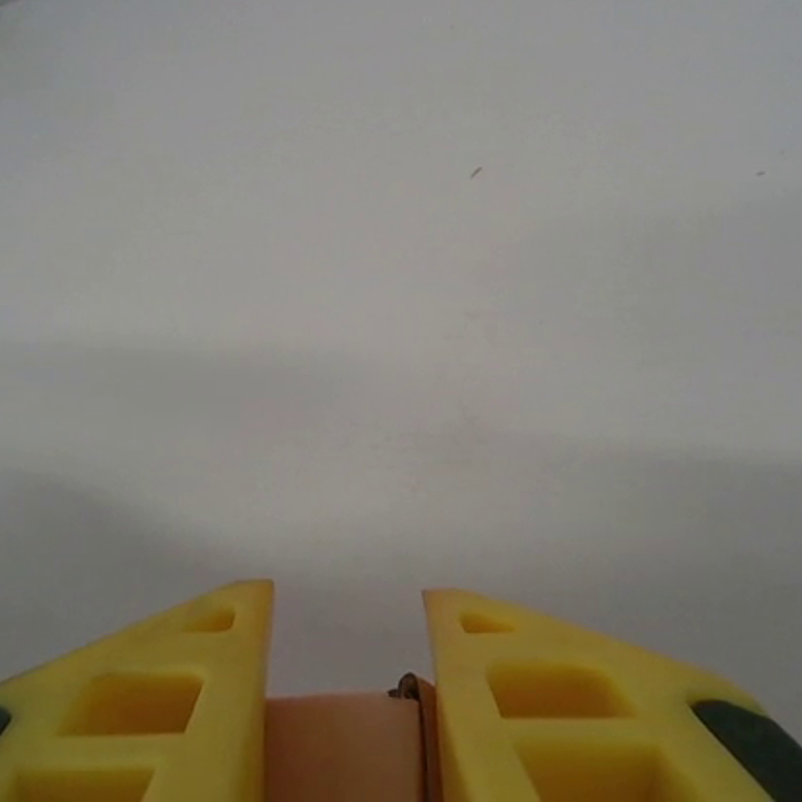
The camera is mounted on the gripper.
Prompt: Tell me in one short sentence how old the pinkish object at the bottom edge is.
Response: I can't tell its age from the photo.

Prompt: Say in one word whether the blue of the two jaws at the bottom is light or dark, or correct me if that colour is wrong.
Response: Yellow

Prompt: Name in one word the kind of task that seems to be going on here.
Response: Manipulation

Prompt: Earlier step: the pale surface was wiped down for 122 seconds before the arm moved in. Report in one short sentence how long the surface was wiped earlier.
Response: It was wiped for 122 seconds.

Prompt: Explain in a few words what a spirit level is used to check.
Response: Whether a surface is level

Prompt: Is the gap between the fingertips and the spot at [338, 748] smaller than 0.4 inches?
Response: nope

